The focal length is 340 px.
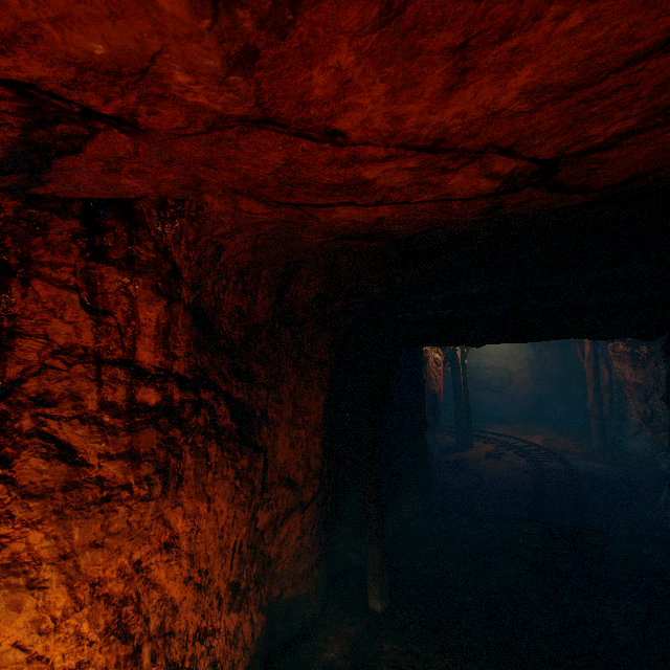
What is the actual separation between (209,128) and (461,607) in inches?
234

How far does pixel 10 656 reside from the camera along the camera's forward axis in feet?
5.39

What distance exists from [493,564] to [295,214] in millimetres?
6440

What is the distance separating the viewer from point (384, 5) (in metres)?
0.78

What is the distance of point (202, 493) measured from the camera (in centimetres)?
275

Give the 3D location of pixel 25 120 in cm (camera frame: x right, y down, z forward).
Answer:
(-103, -71, 112)

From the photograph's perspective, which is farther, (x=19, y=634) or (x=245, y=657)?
(x=245, y=657)

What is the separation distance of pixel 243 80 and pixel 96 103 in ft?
1.59

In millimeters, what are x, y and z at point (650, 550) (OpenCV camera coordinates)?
(5197, 3542, 5516)

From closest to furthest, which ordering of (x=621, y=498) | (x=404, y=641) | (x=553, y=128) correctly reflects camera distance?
(x=553, y=128) → (x=404, y=641) → (x=621, y=498)

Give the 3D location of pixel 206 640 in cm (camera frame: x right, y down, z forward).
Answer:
(-112, 266, 292)

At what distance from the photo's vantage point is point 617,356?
30.8 feet

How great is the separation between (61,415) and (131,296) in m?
0.81

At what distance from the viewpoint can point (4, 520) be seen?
5.51ft

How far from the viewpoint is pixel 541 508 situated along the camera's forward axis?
23.3 feet

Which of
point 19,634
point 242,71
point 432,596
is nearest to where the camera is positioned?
point 242,71

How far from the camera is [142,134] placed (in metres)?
1.25

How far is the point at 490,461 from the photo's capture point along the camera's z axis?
9906 millimetres

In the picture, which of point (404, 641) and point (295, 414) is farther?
point (404, 641)

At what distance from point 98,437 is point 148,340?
0.65 metres

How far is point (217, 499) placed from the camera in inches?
114

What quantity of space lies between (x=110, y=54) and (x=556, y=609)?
6.72 m

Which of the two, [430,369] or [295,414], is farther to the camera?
[430,369]
